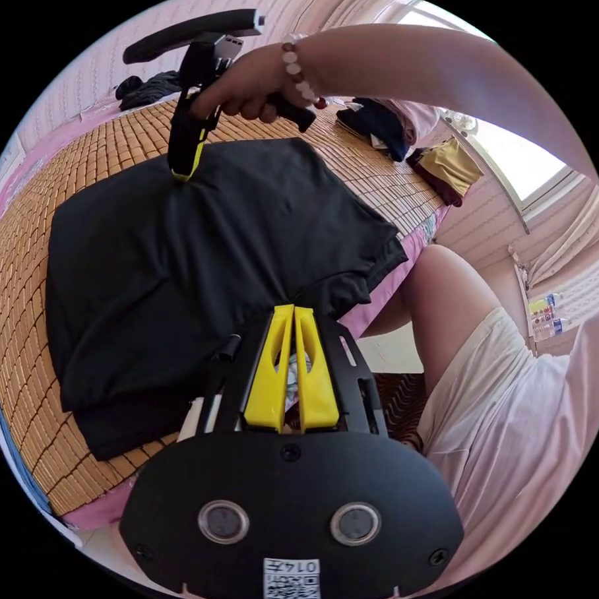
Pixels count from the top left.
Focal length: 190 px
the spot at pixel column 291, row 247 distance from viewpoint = 7 in
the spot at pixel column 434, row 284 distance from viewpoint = 11 in
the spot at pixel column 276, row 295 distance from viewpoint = 6 in
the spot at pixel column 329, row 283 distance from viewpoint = 7 in
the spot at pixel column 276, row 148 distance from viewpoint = 10 in
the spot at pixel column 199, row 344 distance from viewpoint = 5 in
